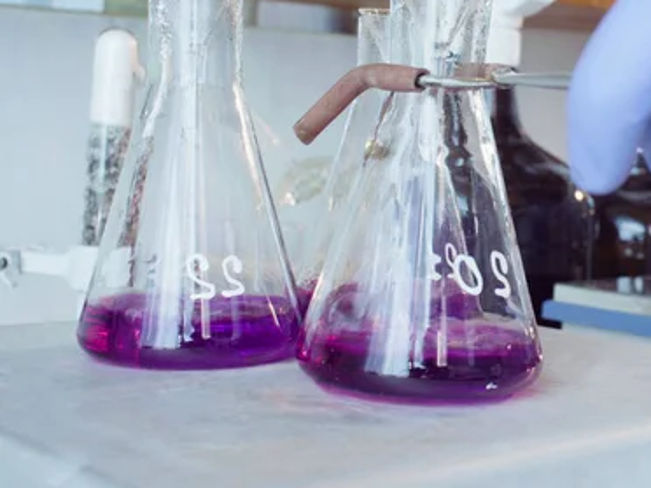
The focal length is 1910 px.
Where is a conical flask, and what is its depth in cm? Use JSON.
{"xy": [426, 230], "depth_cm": 69.8}
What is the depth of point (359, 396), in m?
0.679
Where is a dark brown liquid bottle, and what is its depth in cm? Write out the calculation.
Pixel: (541, 207)
Endpoints: (504, 90), (555, 324)
Apparent size = sqrt((555 - 504)^2 + (324 - 90)^2) = 239 px
Real size ≈ 12.5 cm
Depth = focal length * real size / apparent size = 1910 * 12.5 / 239 = 99.9 cm
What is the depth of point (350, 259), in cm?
70.8
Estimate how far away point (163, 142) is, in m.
0.745
